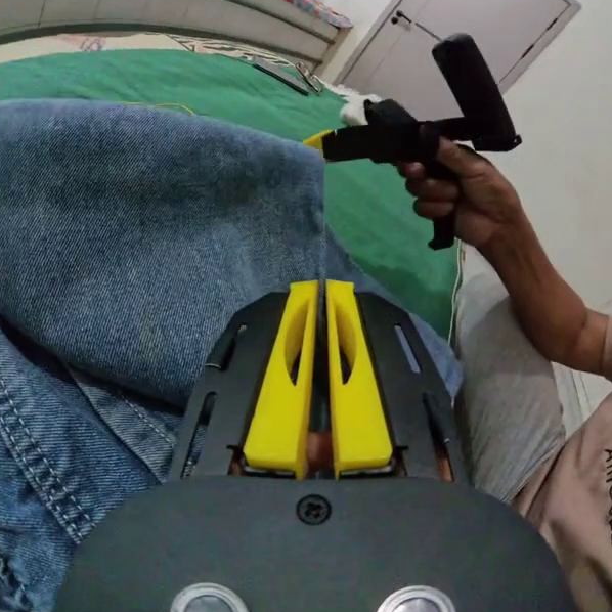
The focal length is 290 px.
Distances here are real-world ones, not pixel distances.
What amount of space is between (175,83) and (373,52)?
244.0cm

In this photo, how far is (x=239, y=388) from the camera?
79 mm

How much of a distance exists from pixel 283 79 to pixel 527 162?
7.376ft

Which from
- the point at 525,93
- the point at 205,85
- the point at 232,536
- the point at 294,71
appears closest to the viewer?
the point at 232,536

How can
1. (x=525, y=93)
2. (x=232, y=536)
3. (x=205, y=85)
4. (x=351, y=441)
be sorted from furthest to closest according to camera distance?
(x=525, y=93) > (x=205, y=85) > (x=351, y=441) > (x=232, y=536)

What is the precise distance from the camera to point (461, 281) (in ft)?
1.503

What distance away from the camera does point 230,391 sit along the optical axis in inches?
3.10

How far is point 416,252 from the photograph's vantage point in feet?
1.436

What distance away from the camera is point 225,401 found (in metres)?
0.076

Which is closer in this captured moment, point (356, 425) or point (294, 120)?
point (356, 425)

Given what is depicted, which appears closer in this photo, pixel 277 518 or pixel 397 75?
pixel 277 518

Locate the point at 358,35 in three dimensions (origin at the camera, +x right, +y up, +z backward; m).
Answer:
(0.419, 2.306, -1.771)

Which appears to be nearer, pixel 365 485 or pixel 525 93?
pixel 365 485

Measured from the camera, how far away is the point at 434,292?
399 millimetres

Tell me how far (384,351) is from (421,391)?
0.71 inches

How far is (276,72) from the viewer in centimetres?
66.3

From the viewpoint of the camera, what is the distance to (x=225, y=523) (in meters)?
0.046

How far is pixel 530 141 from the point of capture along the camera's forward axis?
1.662 metres

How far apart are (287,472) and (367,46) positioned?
290.2 centimetres

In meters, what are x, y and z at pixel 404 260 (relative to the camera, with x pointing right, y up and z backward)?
(0.144, 0.066, -0.403)

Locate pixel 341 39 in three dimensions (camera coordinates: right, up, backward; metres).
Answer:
(0.274, 2.312, -1.842)

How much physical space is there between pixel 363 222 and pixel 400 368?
0.350 meters

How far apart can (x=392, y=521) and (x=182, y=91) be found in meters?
0.552
